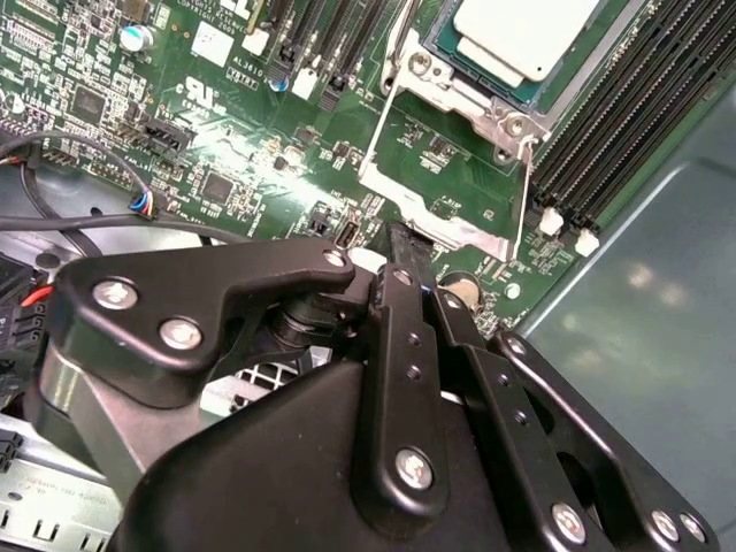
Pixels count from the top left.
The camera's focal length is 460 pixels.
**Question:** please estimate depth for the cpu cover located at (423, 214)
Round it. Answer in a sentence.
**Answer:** Along the camera's viewing axis, the cpu cover located at (423, 214) is 0.21 m out.

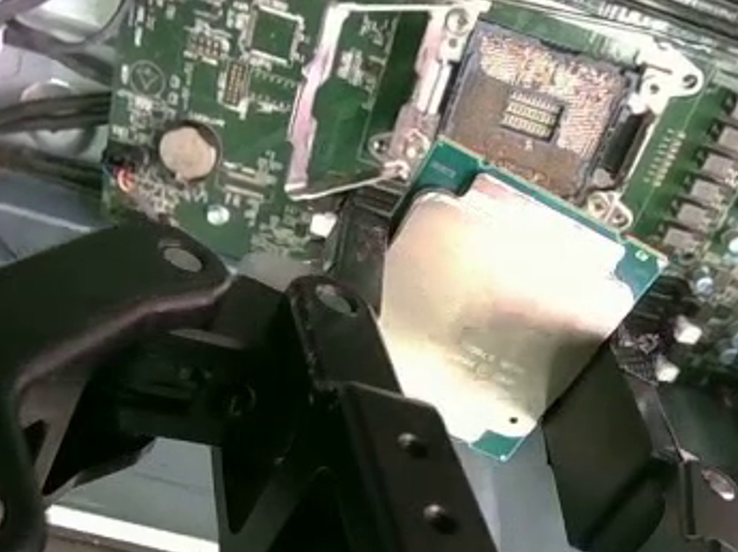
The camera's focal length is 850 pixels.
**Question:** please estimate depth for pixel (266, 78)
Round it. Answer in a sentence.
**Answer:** Along the camera's viewing axis, pixel (266, 78) is 0.31 m out.

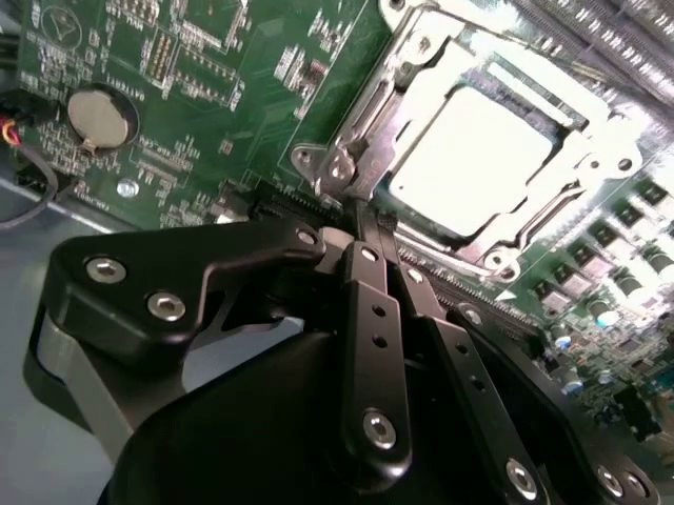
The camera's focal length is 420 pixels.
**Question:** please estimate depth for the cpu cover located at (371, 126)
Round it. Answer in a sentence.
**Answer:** Along the camera's viewing axis, the cpu cover located at (371, 126) is 0.13 m out.

